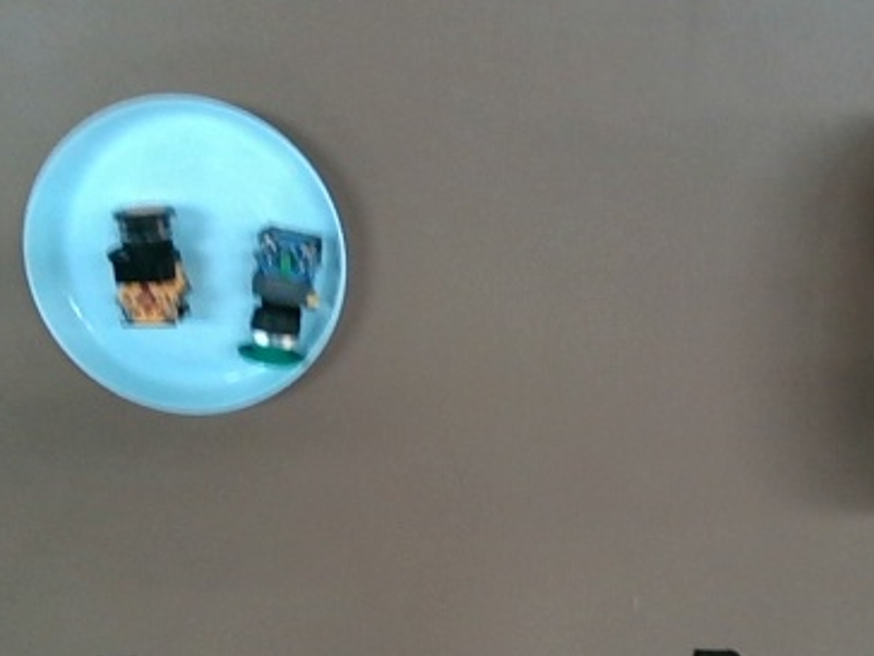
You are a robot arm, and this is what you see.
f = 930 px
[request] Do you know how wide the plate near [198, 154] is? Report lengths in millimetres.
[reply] 184 millimetres.
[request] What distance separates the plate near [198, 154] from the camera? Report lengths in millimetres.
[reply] 538 millimetres.
